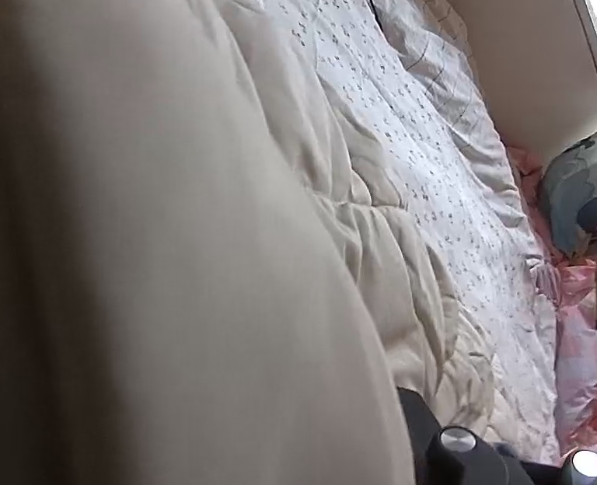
Question: What's the 3D distance the spot at pixel (574, 244) to the comforter at (72, 268)? Answer in a sentence.
Answer: The distance is about 160.3 centimetres.

Question: What's the camera depth reading for the spot at pixel (363, 21)? Tell me briefly.
Answer: About 62.4 centimetres.

Question: For the log: distance between the spot at pixel (356, 19) and the spot at pixel (521, 236)? Tell me briefly.
Answer: Around 67.7 centimetres, point to point.

